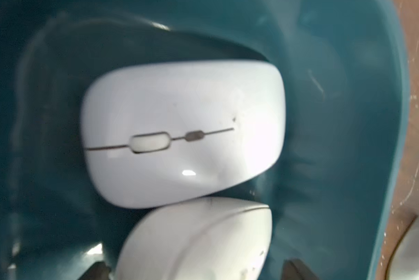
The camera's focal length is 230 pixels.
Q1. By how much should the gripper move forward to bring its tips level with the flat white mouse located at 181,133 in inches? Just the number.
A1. 0.8

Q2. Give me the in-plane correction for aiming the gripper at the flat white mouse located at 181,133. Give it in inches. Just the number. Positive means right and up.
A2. (-0.2, 1.9)

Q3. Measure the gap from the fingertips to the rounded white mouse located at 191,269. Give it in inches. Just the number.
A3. 0.3

